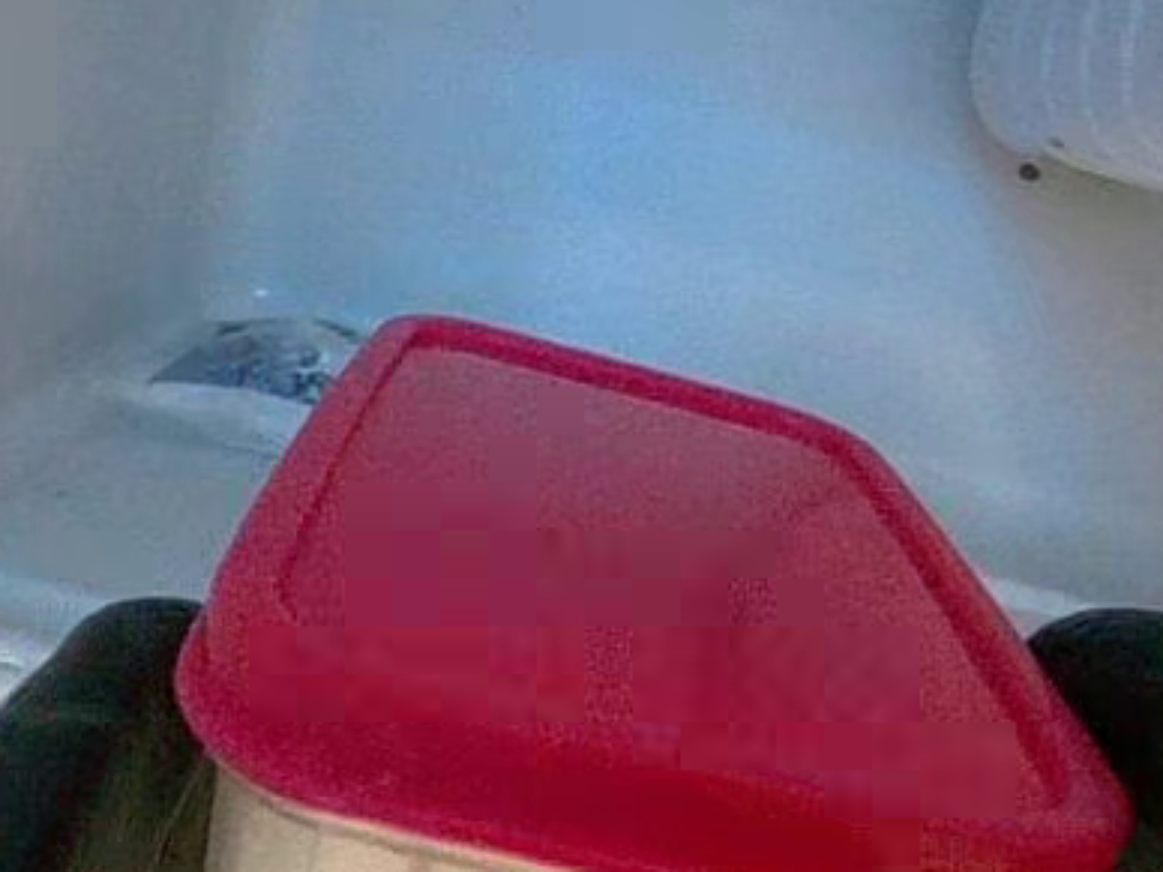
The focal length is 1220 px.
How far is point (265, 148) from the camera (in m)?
0.28
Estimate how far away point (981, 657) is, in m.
0.09
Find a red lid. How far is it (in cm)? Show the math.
Pixel: (568, 609)
Edges: (243, 525), (1099, 758)
Span in the image = √((1099 − 243)² + (758 − 525)²) = 887 px
Actual span ≈ 5.9 cm
Distance from the camera = focal length × actual span / span in the image = 1220 × 5.9 / 887 = 8.1 cm
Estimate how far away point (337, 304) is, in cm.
28.7
